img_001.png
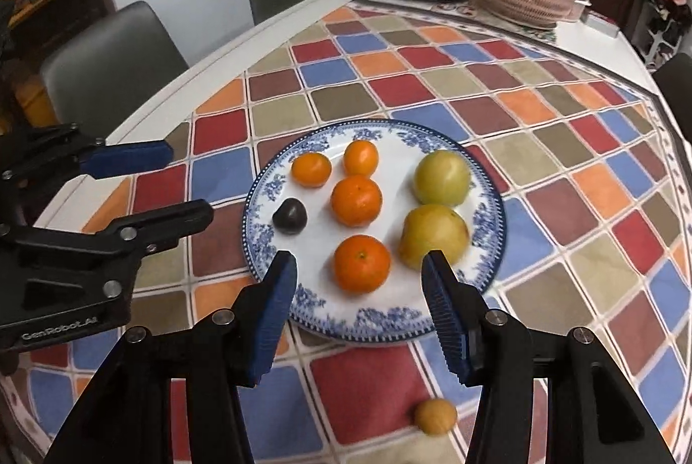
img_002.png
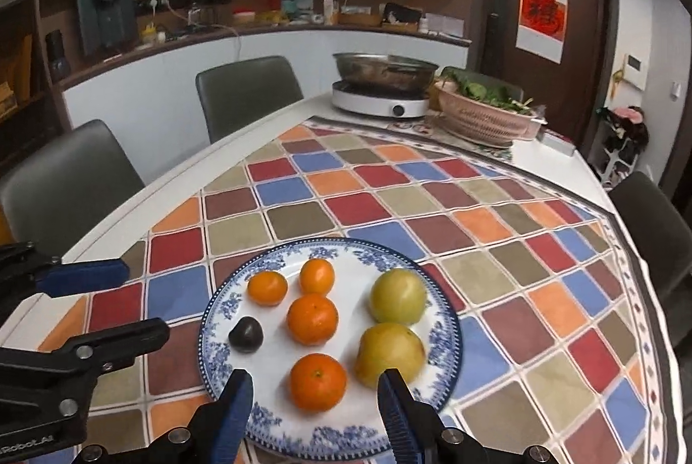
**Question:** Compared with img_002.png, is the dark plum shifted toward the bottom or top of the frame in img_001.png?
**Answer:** top

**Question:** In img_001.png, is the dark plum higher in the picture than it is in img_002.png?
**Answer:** yes

